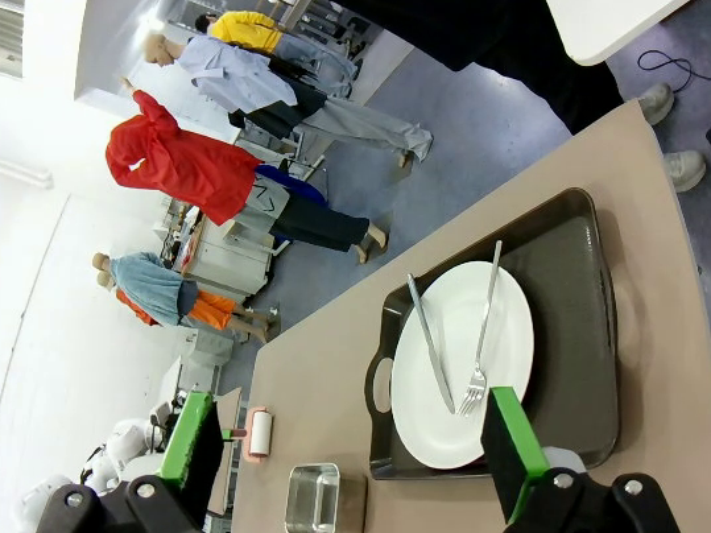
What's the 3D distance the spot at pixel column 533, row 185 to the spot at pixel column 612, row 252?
The distance is about 16.5 centimeters.
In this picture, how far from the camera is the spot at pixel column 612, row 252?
43.6 centimeters, roughly.
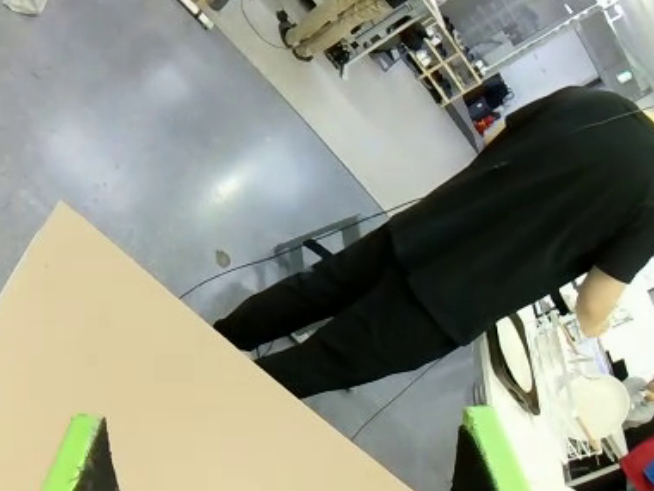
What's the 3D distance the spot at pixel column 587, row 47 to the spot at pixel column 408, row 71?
The distance is about 187.1 centimeters.
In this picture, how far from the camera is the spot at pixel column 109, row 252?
63.3 centimeters, roughly.
